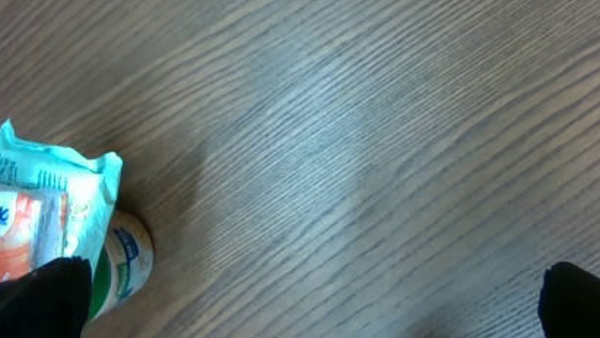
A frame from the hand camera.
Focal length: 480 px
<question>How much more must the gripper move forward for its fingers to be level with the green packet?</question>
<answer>0.144 metres</answer>
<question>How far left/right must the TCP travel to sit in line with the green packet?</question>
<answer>0.154 metres to the left</answer>
